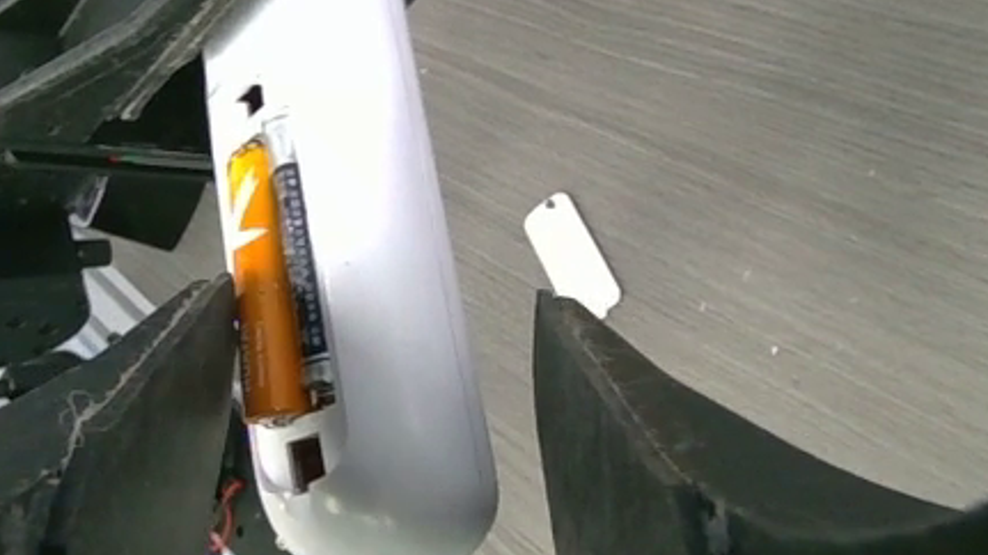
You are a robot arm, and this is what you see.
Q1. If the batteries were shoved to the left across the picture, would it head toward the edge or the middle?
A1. the edge

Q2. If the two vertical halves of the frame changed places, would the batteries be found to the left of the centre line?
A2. no

